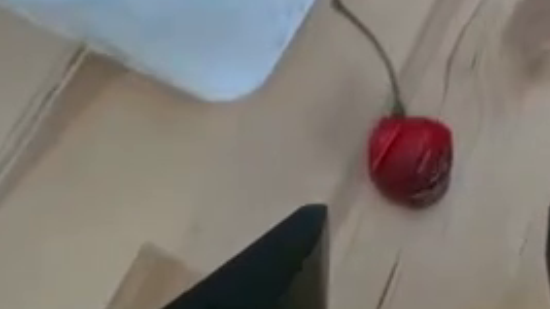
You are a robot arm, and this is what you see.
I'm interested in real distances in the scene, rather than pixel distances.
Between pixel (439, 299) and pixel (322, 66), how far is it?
70 millimeters
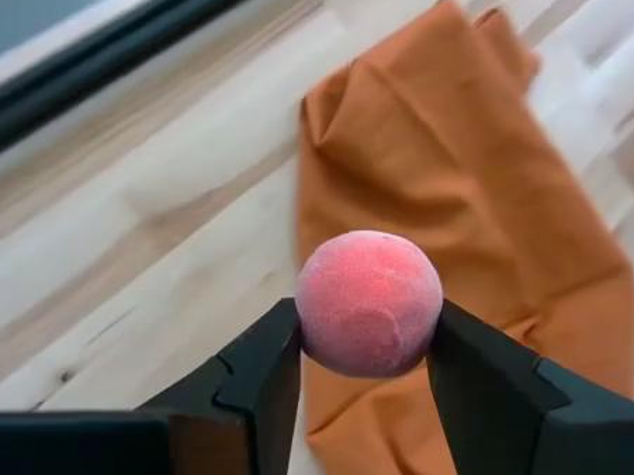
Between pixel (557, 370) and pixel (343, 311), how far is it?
39 millimeters
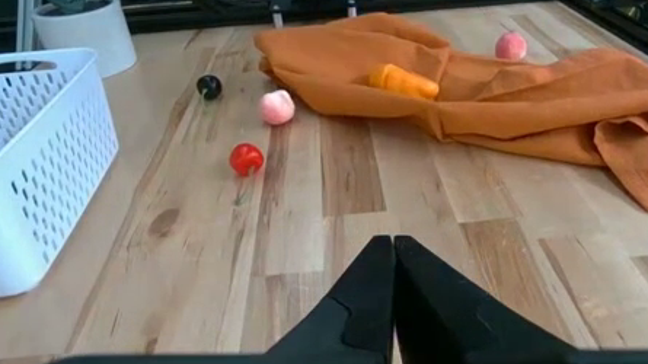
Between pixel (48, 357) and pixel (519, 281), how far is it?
257 millimeters
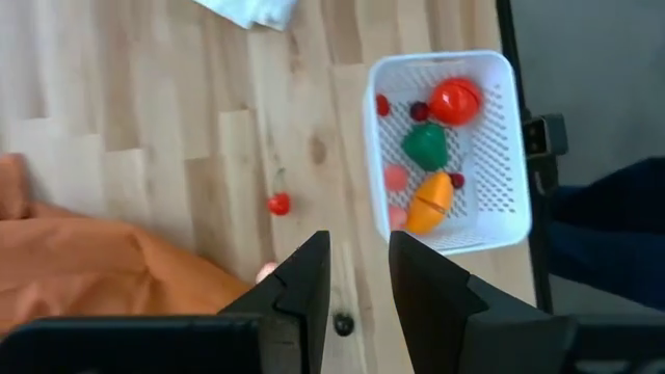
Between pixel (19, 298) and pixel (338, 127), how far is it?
366 millimeters
